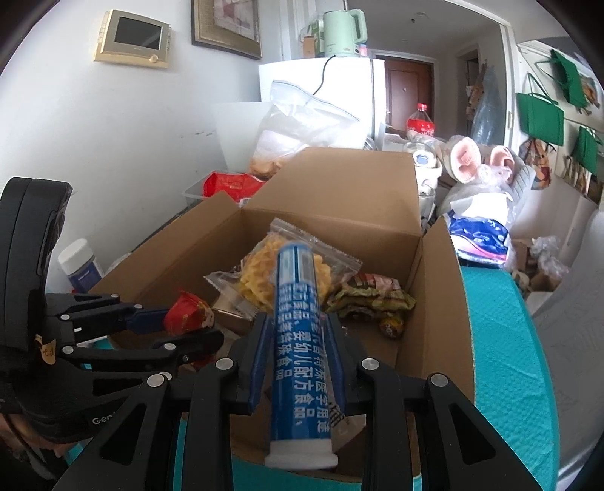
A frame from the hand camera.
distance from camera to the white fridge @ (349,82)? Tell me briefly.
687 mm or so.
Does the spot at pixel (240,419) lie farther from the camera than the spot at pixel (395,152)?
No.
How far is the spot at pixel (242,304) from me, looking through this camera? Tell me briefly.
Roughly 184 mm from the viewpoint.
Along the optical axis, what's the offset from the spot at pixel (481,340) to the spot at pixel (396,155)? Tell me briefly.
183 mm more distance.
